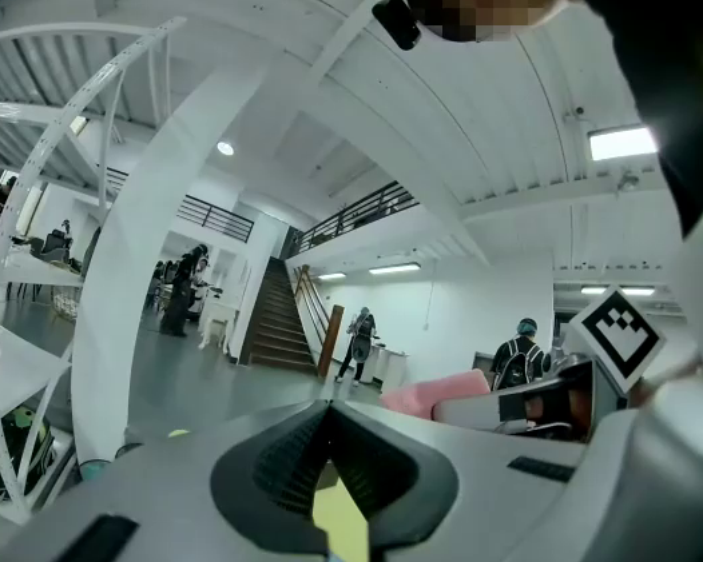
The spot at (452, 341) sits 3.1m from the camera.
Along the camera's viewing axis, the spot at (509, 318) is 2.6m out.
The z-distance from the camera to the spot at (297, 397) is 2.1m.
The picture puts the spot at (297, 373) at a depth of 2.9m.
